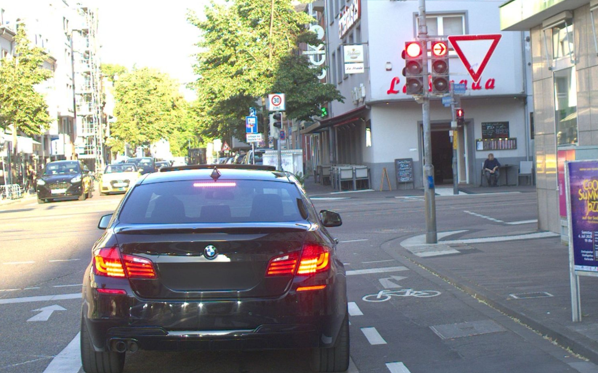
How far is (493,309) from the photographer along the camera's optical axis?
12925 millimetres

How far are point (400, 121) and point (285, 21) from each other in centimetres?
738

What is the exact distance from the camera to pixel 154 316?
8790 mm

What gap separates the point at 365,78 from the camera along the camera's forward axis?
57.4 m

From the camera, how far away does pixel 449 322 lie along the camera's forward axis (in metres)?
12.2

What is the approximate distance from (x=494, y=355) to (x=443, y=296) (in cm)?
397

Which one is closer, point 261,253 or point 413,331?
point 261,253

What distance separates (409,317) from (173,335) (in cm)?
436

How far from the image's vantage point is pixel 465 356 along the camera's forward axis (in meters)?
10.3

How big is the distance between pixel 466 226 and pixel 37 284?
10.3m

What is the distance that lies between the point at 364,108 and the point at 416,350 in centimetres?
4788

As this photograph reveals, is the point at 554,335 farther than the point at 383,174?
No

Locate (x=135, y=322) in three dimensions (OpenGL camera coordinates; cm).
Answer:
(-104, -86, -879)

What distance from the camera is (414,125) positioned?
165 ft

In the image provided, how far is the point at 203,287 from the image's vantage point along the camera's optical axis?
8872mm

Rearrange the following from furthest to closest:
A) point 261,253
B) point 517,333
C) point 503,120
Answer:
point 503,120 > point 517,333 > point 261,253

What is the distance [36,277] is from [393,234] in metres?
7.99

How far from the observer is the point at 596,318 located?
11144mm

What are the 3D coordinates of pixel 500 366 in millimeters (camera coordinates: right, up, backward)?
(1410, -1256, -9689)

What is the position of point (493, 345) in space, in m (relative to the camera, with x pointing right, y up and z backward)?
(1.51, -1.23, -10.73)

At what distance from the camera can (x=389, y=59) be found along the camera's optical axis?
5017 cm

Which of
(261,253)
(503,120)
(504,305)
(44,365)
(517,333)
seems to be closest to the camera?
(261,253)

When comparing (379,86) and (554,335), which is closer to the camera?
(554,335)
